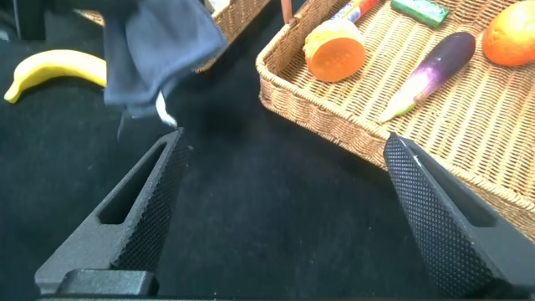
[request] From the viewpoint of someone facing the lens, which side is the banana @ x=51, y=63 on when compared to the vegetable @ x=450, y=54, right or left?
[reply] right
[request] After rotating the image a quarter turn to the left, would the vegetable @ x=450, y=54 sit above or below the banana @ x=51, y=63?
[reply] above
